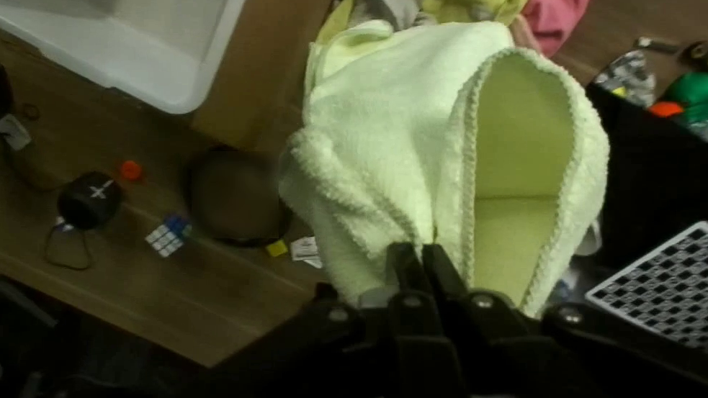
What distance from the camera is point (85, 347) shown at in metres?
2.27

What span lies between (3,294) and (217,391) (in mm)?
2360

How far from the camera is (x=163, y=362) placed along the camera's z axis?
2.25 meters

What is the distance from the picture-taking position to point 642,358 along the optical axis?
108 millimetres

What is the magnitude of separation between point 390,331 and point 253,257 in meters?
0.96

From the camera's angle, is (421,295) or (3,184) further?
(3,184)

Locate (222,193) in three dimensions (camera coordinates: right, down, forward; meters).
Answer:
(-0.252, -0.009, 0.993)

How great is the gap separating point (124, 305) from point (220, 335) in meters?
0.22

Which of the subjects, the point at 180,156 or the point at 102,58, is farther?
the point at 180,156

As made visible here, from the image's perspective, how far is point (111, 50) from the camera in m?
0.56

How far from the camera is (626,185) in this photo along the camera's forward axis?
2.698 ft

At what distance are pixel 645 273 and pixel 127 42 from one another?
0.80 meters

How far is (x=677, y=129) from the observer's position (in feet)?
2.63

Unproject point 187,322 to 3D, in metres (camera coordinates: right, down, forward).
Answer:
(-0.369, 0.275, 1.145)

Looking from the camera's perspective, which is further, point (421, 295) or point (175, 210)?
point (175, 210)

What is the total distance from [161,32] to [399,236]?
53.0 cm

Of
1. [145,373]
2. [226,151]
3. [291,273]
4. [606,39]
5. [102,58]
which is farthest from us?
[145,373]

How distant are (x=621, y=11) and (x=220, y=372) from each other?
86.1cm

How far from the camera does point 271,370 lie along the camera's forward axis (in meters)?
0.10

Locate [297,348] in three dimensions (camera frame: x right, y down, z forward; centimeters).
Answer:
(-1.2, 3.1, 10.7)

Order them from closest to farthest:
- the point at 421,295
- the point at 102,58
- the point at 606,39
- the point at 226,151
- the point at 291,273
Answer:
the point at 421,295
the point at 102,58
the point at 606,39
the point at 226,151
the point at 291,273

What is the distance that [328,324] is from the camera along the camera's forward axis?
11.5cm

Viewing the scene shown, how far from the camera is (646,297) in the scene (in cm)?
86.0
